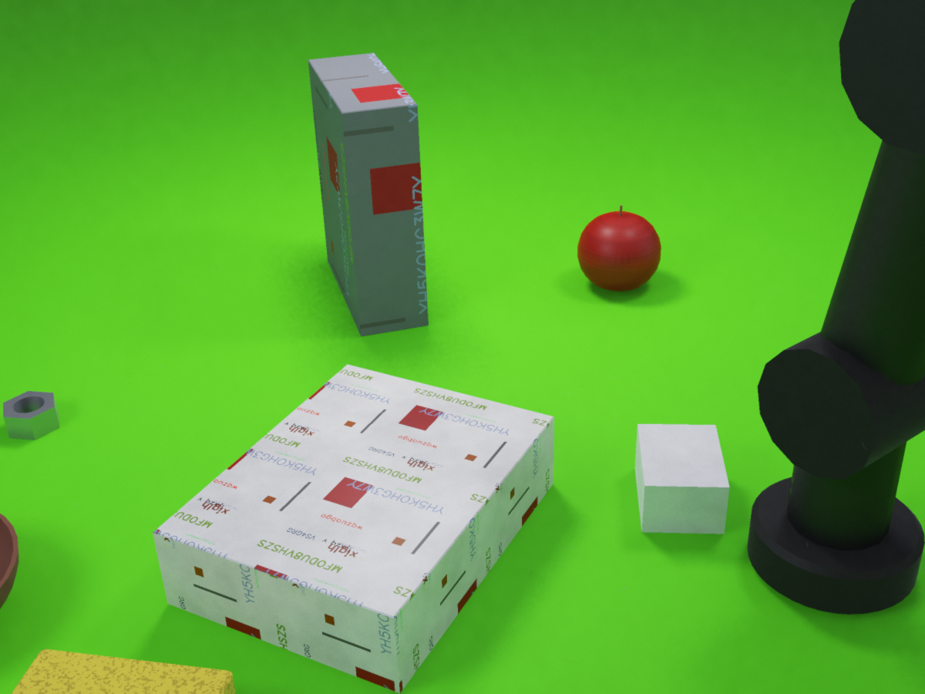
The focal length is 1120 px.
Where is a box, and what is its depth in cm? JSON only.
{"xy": [360, 522], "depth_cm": 68.9}
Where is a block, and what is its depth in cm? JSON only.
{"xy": [681, 479], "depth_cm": 75.1}
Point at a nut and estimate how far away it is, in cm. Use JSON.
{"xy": [31, 415], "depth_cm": 87.7}
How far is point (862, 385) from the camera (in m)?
0.613
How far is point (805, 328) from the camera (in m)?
1.002
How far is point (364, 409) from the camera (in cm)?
79.9
